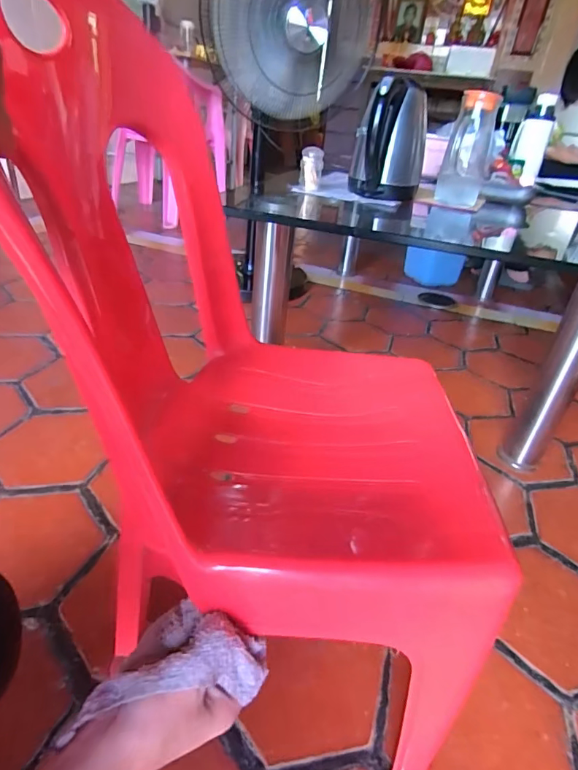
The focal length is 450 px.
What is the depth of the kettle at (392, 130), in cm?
89.8
